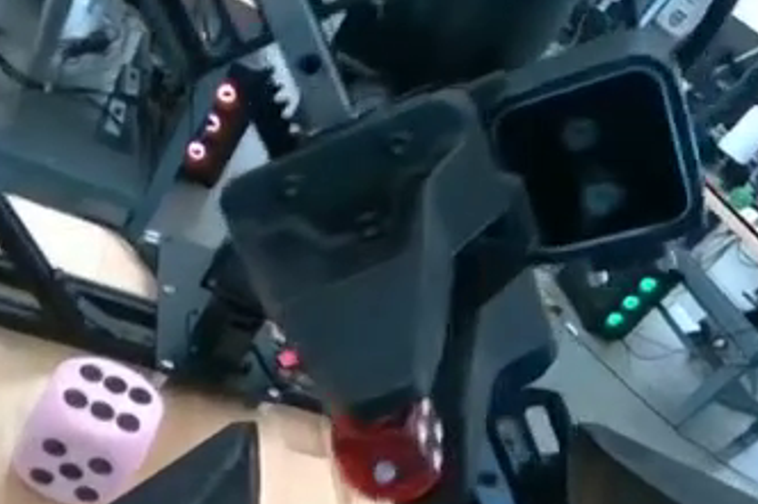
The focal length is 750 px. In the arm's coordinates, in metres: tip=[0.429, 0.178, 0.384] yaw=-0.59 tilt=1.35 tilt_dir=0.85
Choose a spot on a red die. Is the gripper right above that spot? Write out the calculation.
Red die: pixel (386, 450)
Spot straight below the gripper: below the image
Gap right in the image ~ 0.001 m
Gap up in the image ~ 0.014 m
Image right, in the arm's axes = (cos(yaw), sin(yaw)) = (cos(-0.59), sin(-0.59)) = (0.831, -0.556)
Image up, in the arm's axes = (-sin(yaw), cos(yaw)) = (0.556, 0.831)
Move = gap right * image right + gap up * image up = 0.001 * (0.831, -0.556) + 0.014 * (0.556, 0.831) = (0.009, 0.011) m
Target = tip + move = (0.429, 0.178) + (0.009, 0.011) = (0.438, 0.189) m
Length of the move = sqrt(0.009**2 + 0.011**2) = 0.014 m
Lined up (within 0.02 m)? 0.014 < 0.02, so yes
